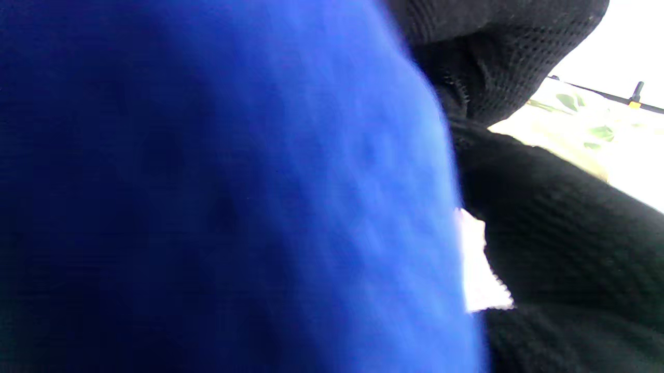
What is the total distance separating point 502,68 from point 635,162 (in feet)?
2.76

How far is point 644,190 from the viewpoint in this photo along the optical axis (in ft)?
1.93

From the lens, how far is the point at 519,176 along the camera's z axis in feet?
0.21

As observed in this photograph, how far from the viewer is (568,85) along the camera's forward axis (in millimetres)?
929

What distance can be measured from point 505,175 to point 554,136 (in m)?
0.67

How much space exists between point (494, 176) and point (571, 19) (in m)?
0.09

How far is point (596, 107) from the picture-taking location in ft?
2.72

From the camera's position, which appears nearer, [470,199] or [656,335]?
[656,335]

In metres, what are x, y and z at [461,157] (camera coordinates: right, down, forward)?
(0.034, -0.008, 0.076)

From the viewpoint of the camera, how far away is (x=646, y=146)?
2.262 feet

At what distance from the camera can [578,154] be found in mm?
550

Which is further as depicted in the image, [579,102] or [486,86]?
[579,102]

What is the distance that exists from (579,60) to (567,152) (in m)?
0.62

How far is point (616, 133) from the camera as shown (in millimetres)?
736

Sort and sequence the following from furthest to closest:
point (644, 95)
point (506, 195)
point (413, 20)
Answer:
point (644, 95), point (413, 20), point (506, 195)

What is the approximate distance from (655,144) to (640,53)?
34.3cm

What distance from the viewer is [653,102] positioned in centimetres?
82.5

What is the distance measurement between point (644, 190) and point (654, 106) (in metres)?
0.45

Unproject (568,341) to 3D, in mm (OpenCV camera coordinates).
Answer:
(35, 24, 42)

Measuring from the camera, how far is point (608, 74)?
34.80 inches

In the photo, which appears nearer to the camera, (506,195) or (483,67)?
(506,195)

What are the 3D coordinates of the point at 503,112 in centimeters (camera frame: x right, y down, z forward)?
(7.2, -3.2, 12.1)

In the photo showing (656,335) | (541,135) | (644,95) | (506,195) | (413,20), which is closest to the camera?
(656,335)
